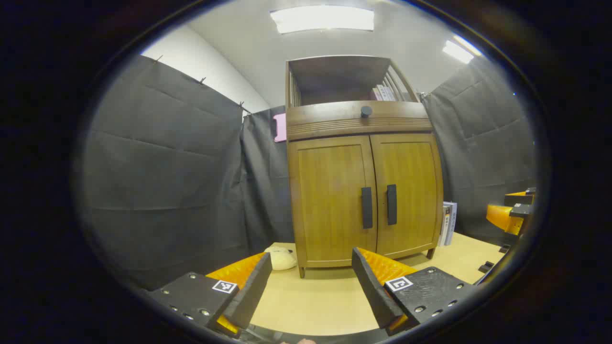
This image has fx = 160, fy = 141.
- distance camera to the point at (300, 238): 365 mm
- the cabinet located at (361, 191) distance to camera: 365 mm
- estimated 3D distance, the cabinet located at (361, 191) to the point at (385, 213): 106 mm
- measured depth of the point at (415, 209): 355 mm
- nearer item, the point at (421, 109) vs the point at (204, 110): The point at (421, 109)
